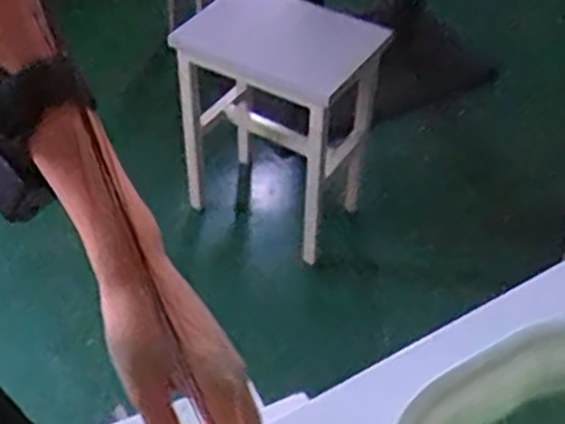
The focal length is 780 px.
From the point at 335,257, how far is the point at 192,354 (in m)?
1.29

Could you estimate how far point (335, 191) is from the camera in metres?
1.68

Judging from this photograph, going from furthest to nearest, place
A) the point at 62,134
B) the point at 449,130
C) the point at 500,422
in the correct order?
the point at 449,130
the point at 500,422
the point at 62,134

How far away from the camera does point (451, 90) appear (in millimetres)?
1711

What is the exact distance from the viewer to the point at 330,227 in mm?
1686

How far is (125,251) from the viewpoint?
0.39 metres

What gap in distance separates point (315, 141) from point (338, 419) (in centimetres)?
83.7

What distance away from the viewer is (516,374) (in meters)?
0.47

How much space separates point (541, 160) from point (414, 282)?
1.132ft

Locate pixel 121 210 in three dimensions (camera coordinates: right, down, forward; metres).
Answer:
(-0.082, -0.001, 0.394)

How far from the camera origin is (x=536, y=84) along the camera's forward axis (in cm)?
159.5

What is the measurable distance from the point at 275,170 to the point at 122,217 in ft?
4.25

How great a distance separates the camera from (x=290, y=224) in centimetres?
166.7

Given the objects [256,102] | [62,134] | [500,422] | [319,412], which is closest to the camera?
[62,134]

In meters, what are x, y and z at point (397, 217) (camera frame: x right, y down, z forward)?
(0.244, 0.013, 1.683)

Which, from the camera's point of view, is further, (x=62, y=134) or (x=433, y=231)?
(x=433, y=231)

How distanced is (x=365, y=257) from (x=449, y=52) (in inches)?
20.24

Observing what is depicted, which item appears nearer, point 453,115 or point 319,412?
point 319,412

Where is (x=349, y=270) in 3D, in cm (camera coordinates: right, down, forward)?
(14.1, 12.4, 166.1)

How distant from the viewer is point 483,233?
159.1 centimetres

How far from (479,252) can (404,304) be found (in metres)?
0.18

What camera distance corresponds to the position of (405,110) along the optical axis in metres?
1.82

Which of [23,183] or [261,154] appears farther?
[261,154]
